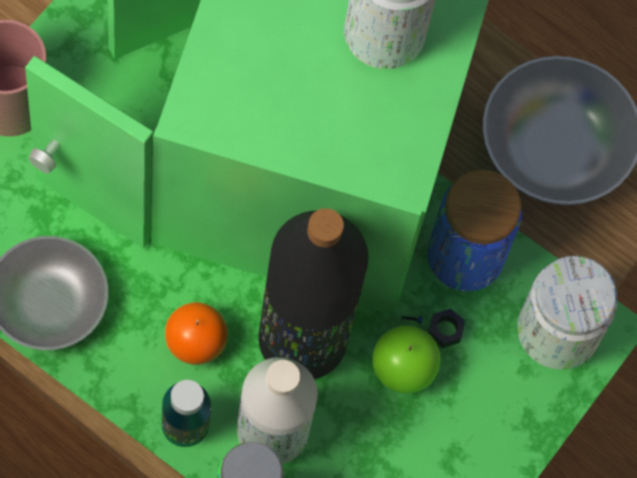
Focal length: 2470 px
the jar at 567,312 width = 0.08 m
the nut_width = 0.03 m
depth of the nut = 2.43 m
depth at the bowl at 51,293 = 2.42 m
